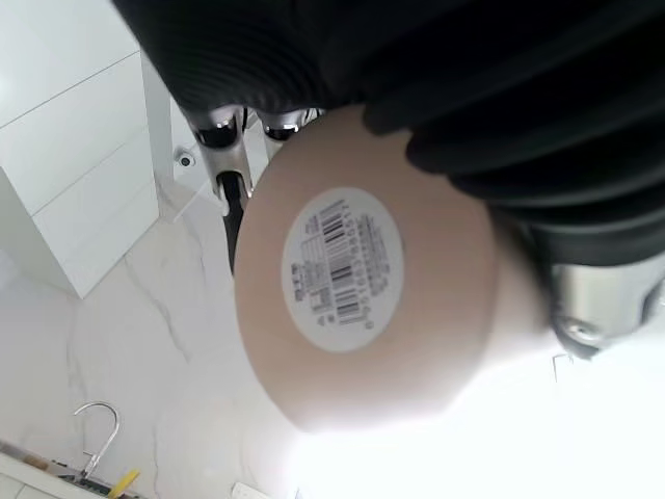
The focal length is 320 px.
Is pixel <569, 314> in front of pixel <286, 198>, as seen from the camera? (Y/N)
Y

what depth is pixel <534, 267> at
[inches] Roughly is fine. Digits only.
3

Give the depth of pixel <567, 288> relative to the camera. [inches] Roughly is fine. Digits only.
3

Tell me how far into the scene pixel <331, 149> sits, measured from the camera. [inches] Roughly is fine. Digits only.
3

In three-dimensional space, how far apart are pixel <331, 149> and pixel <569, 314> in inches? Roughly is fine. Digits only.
3

